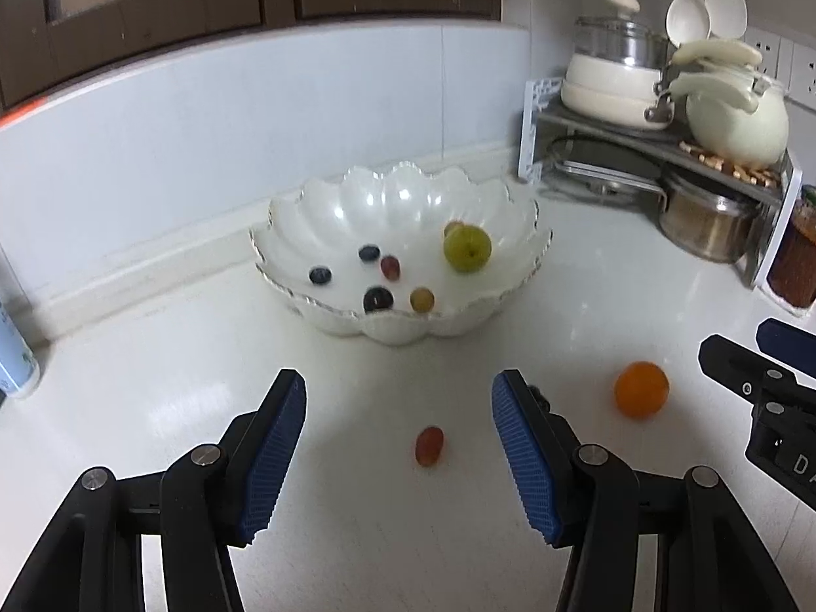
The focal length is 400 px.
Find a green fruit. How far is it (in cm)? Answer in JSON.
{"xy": [466, 247], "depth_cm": 38.7}
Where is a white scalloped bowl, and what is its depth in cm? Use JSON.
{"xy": [401, 209], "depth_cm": 48.8}
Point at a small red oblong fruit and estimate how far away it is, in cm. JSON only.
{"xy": [430, 442], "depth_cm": 24.9}
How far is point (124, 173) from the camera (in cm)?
33.9
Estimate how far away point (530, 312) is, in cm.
36.9
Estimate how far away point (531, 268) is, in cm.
33.1
